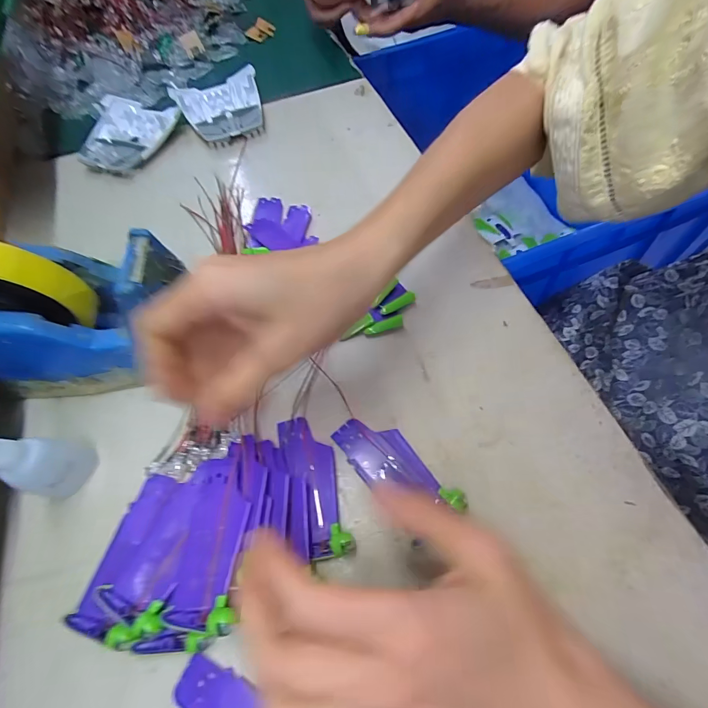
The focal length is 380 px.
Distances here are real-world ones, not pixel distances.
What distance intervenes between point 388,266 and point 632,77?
17.0 cm

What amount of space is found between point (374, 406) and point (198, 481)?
5.03 inches

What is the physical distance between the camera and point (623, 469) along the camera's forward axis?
0.24 metres

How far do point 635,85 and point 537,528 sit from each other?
0.26m

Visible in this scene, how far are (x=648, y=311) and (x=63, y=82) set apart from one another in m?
0.73

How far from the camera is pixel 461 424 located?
0.865ft

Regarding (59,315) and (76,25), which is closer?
(59,315)

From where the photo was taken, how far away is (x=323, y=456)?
0.835 feet

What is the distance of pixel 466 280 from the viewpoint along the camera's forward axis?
318 mm

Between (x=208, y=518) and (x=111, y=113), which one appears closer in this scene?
(x=208, y=518)

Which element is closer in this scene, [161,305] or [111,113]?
[161,305]

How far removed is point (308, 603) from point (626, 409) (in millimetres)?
334

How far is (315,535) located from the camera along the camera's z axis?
0.752 feet

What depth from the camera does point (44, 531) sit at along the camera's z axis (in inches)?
9.59

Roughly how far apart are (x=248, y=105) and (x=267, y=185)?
13.7cm

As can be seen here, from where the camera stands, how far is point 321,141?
420 millimetres

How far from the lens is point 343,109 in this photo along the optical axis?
0.44 m

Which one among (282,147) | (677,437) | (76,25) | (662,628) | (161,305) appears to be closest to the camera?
(161,305)

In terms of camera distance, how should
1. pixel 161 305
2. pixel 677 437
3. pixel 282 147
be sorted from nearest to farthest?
pixel 161 305 → pixel 677 437 → pixel 282 147

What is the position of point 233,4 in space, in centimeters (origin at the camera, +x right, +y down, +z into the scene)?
(-18.6, -53.9, 58.2)

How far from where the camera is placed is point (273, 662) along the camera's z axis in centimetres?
14.1

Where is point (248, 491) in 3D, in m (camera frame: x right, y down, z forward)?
(-0.066, 0.085, 0.235)

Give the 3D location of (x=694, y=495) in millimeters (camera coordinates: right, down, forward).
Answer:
(269, 112, 298)
